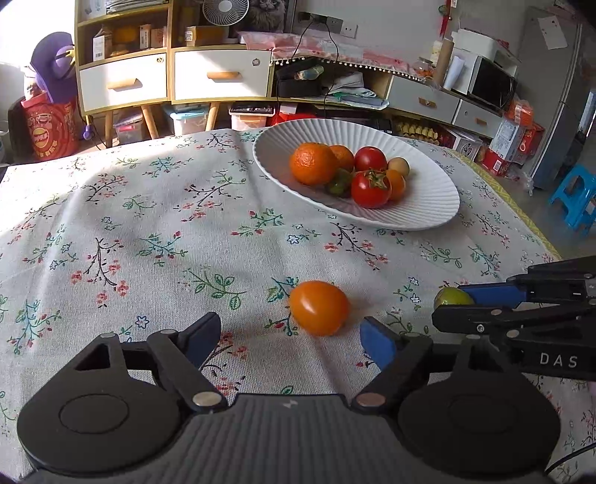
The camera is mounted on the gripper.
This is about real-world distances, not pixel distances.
The distance of the point at (373,388) from the point at (380,143) is about 12.7 in.
The z-distance from the camera to the point at (129,290) is 6.5 in.
Looking at the tablecloth at (148,231) and the point at (503,209), the camera sits closer to the tablecloth at (148,231).
The estimated depth of the point at (380,143) from the camera is 12.5 in.
The front-to-back separation from the point at (271,468) back to the point at (75,149) is 34.4 in.
Measured in 3D, the distance from the tablecloth at (148,231) to the point at (353,343) is 7.0 in.
The depth of the point at (353,343) minus the depth of the point at (373,388) comes out to 3.9 in.
